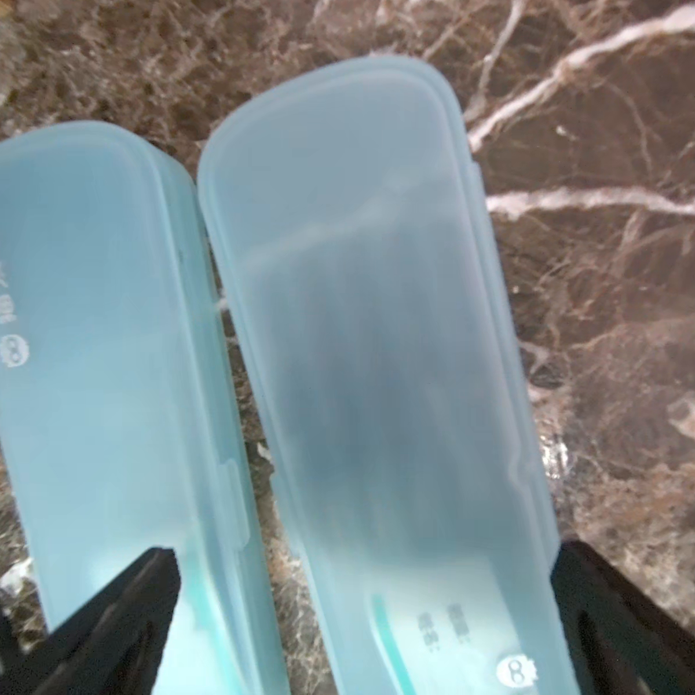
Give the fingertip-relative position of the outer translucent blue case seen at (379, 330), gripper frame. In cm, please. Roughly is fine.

Right by 1 cm, then up by 4 cm, then forward by 5 cm

